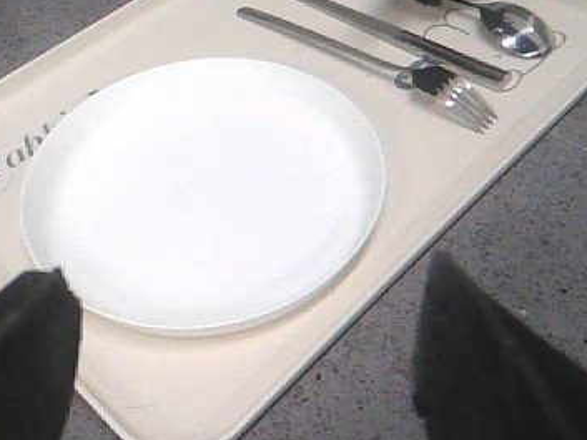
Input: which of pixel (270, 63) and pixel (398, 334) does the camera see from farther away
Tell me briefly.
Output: Pixel (270, 63) is the farther one.
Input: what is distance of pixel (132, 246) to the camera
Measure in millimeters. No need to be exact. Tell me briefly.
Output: It's about 403 millimeters away.
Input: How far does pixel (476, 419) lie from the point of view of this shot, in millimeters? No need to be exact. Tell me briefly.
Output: About 104 millimeters.
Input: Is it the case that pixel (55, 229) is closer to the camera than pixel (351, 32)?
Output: Yes.
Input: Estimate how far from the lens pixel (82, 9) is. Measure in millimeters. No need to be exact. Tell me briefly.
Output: Depth: 548 millimeters.
